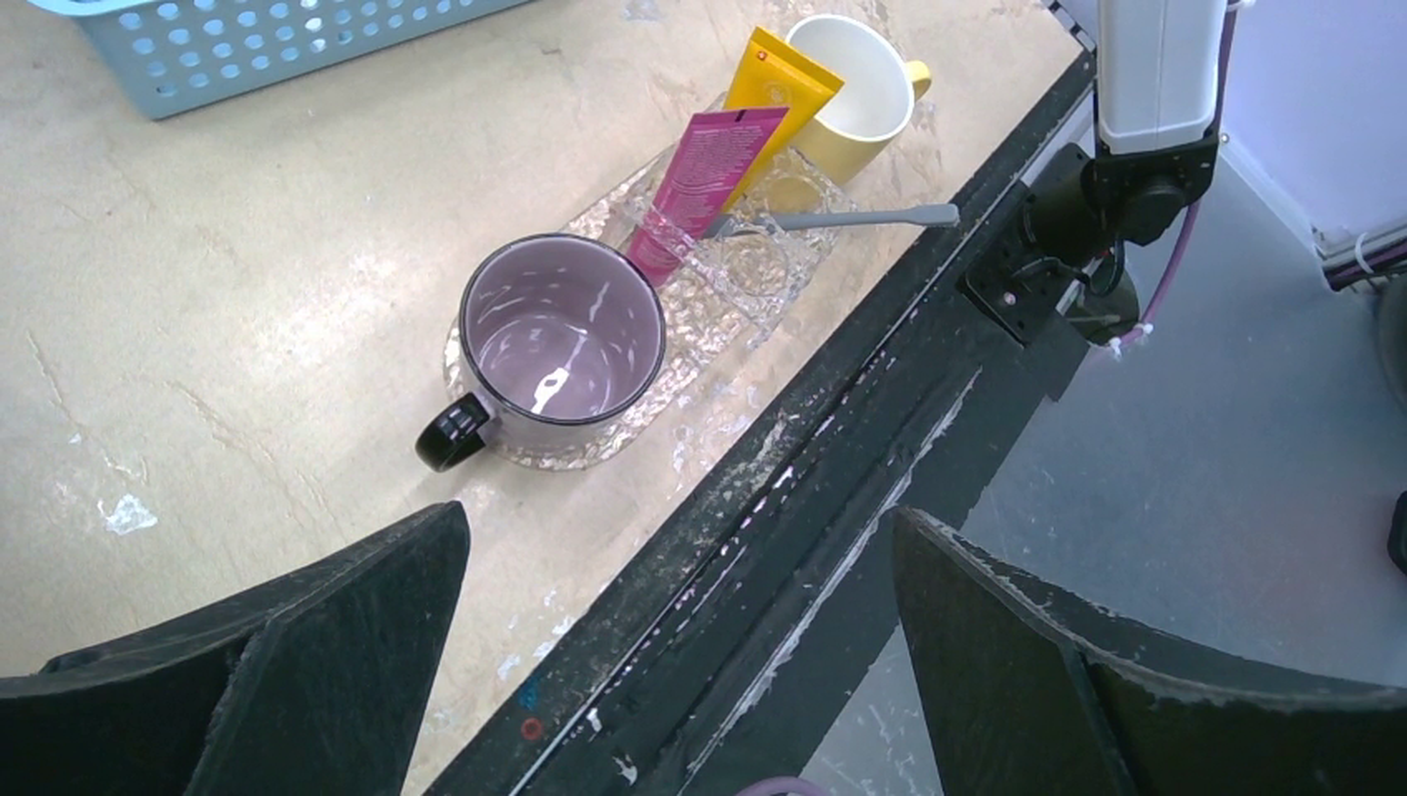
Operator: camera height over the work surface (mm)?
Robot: 382 millimeters
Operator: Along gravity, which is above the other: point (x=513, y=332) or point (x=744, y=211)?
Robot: point (x=744, y=211)
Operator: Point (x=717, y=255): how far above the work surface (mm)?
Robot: 81 millimeters
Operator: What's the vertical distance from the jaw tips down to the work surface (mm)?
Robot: 239 millimeters
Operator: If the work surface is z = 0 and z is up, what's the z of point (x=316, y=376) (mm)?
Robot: 0 millimeters
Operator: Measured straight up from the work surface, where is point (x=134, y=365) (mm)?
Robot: 0 millimeters
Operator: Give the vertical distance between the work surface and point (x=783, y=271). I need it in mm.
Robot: 80 millimeters
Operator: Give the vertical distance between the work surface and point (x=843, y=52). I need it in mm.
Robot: 90 millimeters
